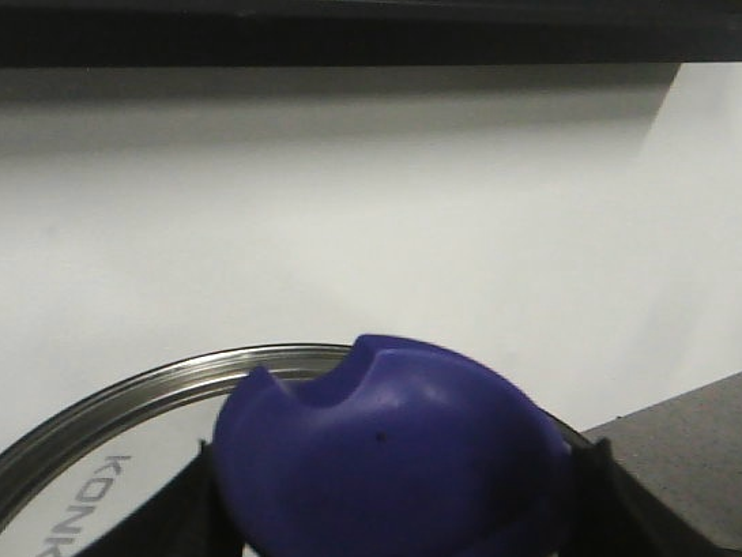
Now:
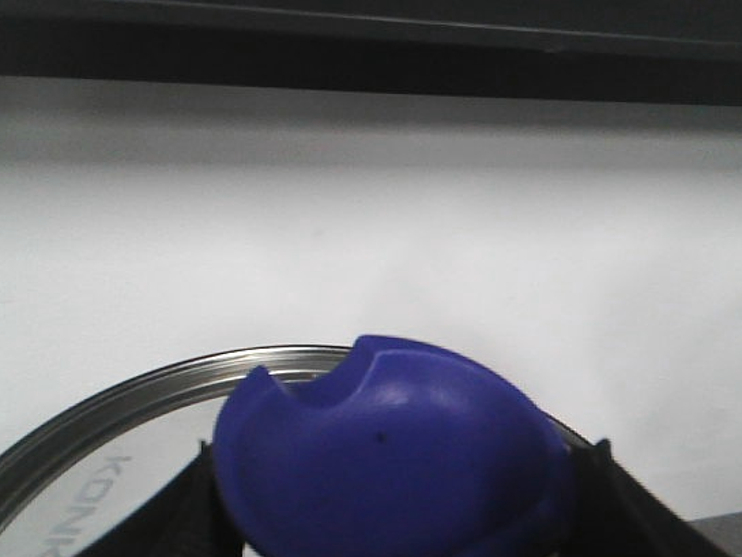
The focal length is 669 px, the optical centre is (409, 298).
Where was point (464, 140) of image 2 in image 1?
[210, 113]
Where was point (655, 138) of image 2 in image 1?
[409, 100]
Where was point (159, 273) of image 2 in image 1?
out of view
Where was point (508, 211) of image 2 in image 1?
[272, 184]
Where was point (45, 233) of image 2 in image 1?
out of view
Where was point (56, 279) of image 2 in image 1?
out of view
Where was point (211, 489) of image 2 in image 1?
on the gripper
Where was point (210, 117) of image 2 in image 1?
out of view
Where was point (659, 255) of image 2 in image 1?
[433, 214]
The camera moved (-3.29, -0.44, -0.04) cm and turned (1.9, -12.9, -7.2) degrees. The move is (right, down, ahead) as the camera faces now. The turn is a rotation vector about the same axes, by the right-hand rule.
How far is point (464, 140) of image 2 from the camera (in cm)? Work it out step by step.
In image 1: (210, 113)
Lens distortion: small
With the camera's turn undone = (210, 113) rotated by (-1.9, 12.9, 7.2) degrees = (389, 130)
Parallax in x = 389 - 464 = -75 px
Pixels from centre = 389 - 409 = -20 px
Depth = (focal length * move right - pixels from centre * move ahead) / parallax = (669 * (-3.29) - (-20) * (-0.04)) / (-75) = (-2201.01 - 0.8) / (-75) = -2201.81 / (-75) = 29.4 cm
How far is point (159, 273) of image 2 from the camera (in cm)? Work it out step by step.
In image 1: out of view, so can't triangulate
Depth by eye ≈ 28.3 cm
